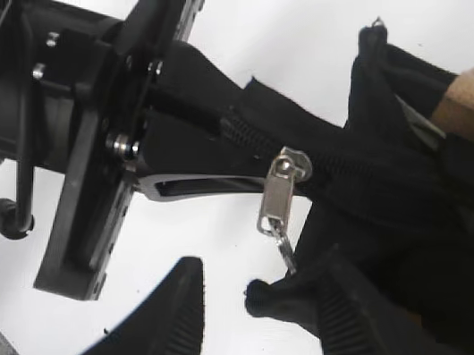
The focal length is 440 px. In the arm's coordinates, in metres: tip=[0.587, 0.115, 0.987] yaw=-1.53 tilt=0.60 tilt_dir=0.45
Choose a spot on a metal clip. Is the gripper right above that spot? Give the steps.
Metal clip: at (291, 169)
Where the gripper would land: (280, 283)
Error right in the picture ≈ 0.007 m
Error up in the picture ≈ 0.035 m
Picture right, in the arm's axes = (cos(yaw), sin(yaw)) = (cos(-1.53), sin(-1.53)) = (0.041, -0.999)
Picture up, in the arm's axes = (-sin(yaw), cos(yaw)) = (0.999, 0.041)
Move = error right × picture right + error up × picture up = 0.007 × (0.041, -0.999) + 0.035 × (0.999, 0.041) = (0.035, -0.006) m
Target = tip + move = (0.587, 0.115) + (0.035, -0.006) = (0.622, 0.109) m
Length of the move = √(0.035² + (-0.006)²) = 0.036 m
Lined up (within 0.02 m)? 0.036 ≥ 0.02, so no
